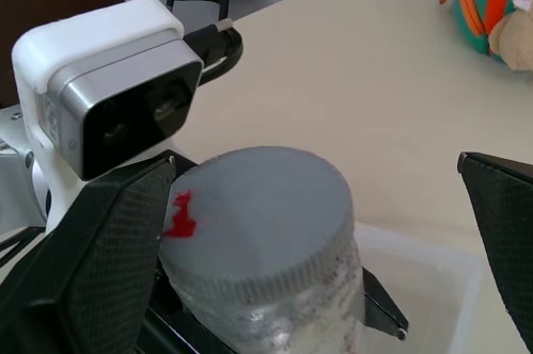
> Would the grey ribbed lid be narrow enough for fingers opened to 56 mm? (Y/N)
Y
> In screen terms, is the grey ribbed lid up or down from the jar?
Up
